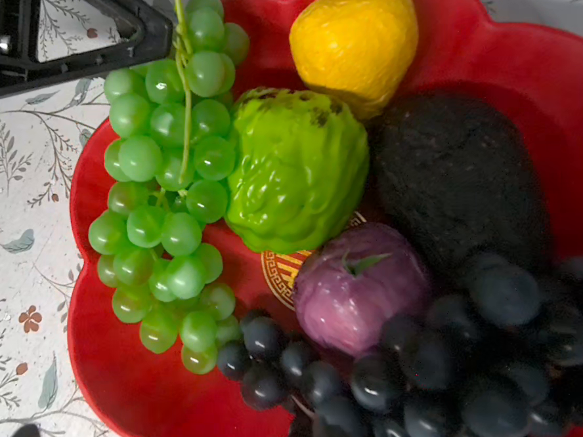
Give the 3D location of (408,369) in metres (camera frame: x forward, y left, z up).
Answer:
(0.168, -0.037, -0.048)

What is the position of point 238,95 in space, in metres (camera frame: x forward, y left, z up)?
(0.243, 0.031, 0.064)

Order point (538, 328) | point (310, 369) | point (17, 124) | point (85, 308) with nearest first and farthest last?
point (538, 328)
point (310, 369)
point (85, 308)
point (17, 124)

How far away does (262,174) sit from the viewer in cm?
19.2

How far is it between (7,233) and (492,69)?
0.292m

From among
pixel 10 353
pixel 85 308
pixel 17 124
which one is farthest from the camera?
pixel 17 124

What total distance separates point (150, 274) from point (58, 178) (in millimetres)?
122

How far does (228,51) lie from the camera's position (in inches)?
8.03

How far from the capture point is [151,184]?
19.9cm

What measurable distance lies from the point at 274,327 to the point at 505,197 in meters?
0.102

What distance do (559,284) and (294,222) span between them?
0.296 ft

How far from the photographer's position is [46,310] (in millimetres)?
258

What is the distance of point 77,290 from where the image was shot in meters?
0.208

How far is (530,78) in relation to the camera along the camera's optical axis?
0.687 feet

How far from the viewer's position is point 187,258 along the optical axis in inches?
7.97

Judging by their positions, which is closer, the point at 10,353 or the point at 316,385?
the point at 316,385

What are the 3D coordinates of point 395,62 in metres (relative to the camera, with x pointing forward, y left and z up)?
(0.202, -0.041, 0.063)

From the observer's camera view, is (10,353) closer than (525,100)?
No

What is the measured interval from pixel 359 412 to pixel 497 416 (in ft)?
0.142

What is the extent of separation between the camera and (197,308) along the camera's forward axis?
21.7 centimetres

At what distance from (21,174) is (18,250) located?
50 millimetres

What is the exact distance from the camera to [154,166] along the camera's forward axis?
0.626ft

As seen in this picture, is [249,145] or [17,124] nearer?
[249,145]
